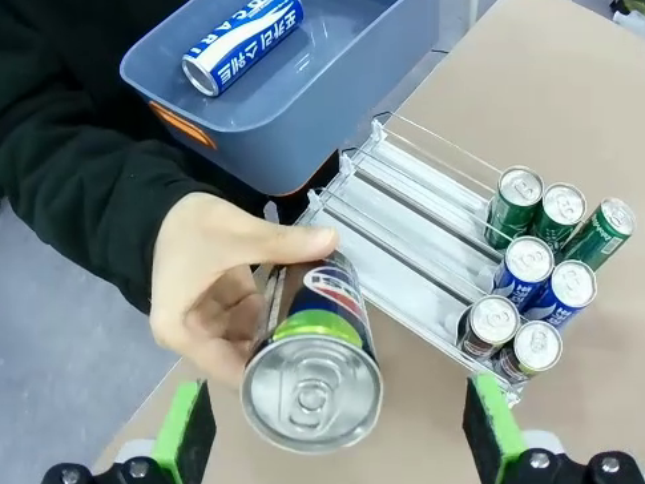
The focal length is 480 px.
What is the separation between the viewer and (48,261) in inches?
70.25

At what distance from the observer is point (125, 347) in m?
1.585

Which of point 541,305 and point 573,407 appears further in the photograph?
point 573,407

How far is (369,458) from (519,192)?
359 mm

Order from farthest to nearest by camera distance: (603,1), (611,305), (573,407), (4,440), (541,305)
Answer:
(603,1) > (4,440) > (611,305) > (573,407) > (541,305)

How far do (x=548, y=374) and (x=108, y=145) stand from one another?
554 millimetres

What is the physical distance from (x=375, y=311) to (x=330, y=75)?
1.148 ft

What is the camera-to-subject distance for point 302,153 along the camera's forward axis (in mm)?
378

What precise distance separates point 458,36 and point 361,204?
1.638 m

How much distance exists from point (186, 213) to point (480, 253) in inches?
17.79

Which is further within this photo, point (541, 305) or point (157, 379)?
point (157, 379)

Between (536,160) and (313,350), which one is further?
(536,160)

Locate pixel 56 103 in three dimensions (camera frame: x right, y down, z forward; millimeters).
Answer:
(-258, -133, 399)

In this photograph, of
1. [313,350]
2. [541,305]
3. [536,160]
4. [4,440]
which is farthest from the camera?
[4,440]

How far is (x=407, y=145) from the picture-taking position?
2.315 feet

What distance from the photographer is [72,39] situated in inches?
16.22

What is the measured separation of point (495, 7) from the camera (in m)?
0.812

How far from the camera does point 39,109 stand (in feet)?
1.272

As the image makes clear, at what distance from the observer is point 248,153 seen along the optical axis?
355 millimetres

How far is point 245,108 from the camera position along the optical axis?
1.486ft

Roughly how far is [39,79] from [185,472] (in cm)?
42.6

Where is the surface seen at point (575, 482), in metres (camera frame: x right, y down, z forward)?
(0.057, 0.055, 0.089)

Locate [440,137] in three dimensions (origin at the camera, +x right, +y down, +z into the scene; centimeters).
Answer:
(18.0, -15.9, 70.3)
